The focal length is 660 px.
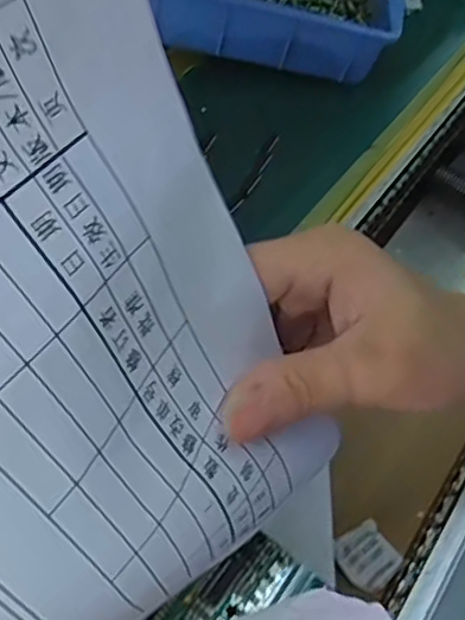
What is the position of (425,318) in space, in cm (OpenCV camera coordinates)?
(6.3, 0.3, 21.5)

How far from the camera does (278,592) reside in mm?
323

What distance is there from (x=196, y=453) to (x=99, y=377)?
0.152 feet

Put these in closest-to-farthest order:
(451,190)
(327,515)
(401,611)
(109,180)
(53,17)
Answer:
1. (53,17)
2. (109,180)
3. (401,611)
4. (327,515)
5. (451,190)

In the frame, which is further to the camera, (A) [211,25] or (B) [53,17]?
(A) [211,25]

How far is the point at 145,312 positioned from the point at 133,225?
2.3cm

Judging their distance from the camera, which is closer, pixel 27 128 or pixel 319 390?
pixel 27 128

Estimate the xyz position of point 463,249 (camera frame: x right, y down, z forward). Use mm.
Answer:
(200, -52, 560)

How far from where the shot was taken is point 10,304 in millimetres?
144

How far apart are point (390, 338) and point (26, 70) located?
0.130 meters

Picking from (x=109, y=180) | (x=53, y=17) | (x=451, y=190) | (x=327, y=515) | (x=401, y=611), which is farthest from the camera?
(x=451, y=190)

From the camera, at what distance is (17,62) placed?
135 millimetres

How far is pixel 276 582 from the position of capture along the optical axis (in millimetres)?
325

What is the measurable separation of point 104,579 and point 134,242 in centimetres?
8.3

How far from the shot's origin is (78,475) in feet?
0.528

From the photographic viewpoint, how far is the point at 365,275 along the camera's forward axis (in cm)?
21.2

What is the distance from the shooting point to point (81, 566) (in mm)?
168

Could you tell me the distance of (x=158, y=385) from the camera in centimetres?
18.3

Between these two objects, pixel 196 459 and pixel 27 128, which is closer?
pixel 27 128

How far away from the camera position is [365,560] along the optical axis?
0.419m

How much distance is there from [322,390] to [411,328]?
0.035 metres

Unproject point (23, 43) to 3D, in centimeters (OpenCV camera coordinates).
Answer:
(-4.3, -5.5, 13.4)

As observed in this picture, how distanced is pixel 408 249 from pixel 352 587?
0.880 feet
